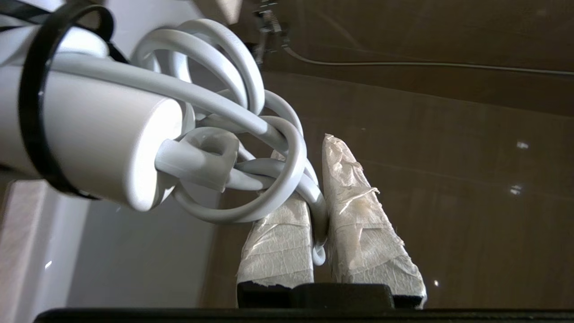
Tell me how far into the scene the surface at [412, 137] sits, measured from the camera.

The camera is 101.2 cm from the surface at [412, 137].

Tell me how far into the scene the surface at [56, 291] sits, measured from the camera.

The camera is 46.6 cm from the surface at [56, 291].

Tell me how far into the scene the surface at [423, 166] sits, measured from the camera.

The camera is 99.7 cm from the surface at [423, 166].

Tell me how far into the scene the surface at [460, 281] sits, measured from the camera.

The camera is 94.3 cm from the surface at [460, 281].

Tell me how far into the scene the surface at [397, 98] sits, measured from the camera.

The camera is 102.5 cm from the surface at [397, 98].

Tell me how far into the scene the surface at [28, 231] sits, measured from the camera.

The camera is 41.5 cm from the surface at [28, 231].

